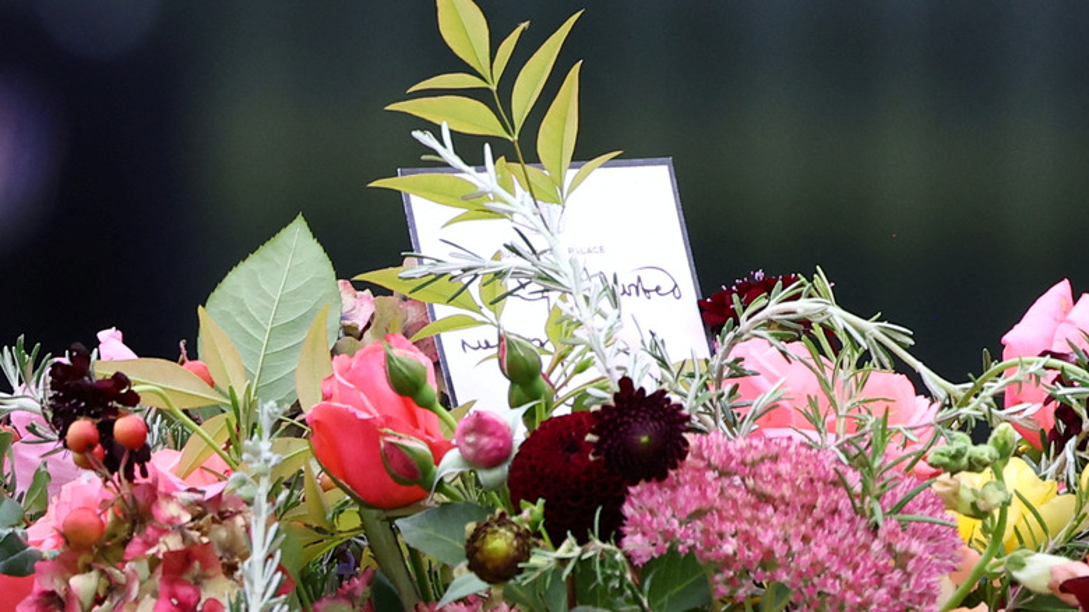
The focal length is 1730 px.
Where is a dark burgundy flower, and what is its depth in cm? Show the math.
Pixel: (94, 407)
Opposite edges: (59, 361), (144, 475)
Size in pixels = sqrt((144 - 59)^2 + (475 - 361)^2) = 142 px
Actual size ≈ 5.1 cm
Distance = focal length * actual size / size in pixels = 1730 * 5.1 / 142 = 62.1 cm
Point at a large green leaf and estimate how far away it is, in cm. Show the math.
Pixel: (277, 308)
Opposite edges: (256, 394), (300, 215)
Size in pixels = sqrt((300 - 256)^2 + (394 - 215)^2) = 184 px
Actual size ≈ 8.4 cm
Distance = focal length * actual size / size in pixels = 1730 * 8.4 / 184 = 79.0 cm
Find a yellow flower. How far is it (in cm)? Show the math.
Pixel: (1018, 510)
Opposite edges: (958, 514), (1072, 513)
Size in pixels = sqrt((1072 - 958)^2 + (514 - 513)^2) = 114 px
Actual size ≈ 4.5 cm
Distance = focal length * actual size / size in pixels = 1730 * 4.5 / 114 = 68.3 cm
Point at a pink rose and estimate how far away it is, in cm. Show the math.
Pixel: (809, 389)
Opposite edges: (730, 380), (934, 414)
Size in pixels = sqrt((934 - 730)^2 + (414 - 380)^2) = 207 px
Actual size ≈ 8.8 cm
Distance = focal length * actual size / size in pixels = 1730 * 8.8 / 207 = 73.5 cm
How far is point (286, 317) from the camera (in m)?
0.781
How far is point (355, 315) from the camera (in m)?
0.913
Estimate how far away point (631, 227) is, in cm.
93.7
